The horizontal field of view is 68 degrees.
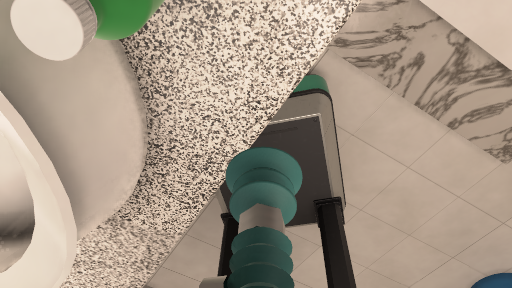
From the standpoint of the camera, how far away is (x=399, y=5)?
1217 millimetres

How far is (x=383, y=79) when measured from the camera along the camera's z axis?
1365mm

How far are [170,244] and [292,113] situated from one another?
0.703 metres

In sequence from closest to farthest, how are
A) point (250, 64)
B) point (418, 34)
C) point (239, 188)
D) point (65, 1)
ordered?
point (239, 188)
point (65, 1)
point (250, 64)
point (418, 34)

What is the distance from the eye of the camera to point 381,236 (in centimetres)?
184.9

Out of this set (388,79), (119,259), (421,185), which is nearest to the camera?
(119,259)

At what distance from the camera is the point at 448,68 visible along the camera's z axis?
1333mm

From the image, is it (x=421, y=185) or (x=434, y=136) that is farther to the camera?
(x=421, y=185)

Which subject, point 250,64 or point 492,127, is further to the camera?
point 492,127

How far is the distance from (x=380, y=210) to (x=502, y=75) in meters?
0.741

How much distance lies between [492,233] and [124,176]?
6.256 feet

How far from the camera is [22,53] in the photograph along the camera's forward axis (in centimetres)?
30.7

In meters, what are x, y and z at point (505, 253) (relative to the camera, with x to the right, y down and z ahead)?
(1.232, 0.541, 1.891)

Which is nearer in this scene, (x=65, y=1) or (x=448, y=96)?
(x=65, y=1)

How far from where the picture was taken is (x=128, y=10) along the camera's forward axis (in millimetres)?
243

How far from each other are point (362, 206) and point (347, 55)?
0.743m

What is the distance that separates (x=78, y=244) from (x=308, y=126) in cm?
78.2

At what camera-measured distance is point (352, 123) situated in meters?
1.488

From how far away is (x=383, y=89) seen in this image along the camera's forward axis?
140.0 centimetres

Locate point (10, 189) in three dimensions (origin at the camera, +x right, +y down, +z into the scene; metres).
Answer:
(-0.325, 0.060, 0.506)

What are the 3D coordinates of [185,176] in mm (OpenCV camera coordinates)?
(-94, 43, 510)

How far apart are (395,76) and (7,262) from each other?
1.255m

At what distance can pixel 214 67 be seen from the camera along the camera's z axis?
16.49 inches
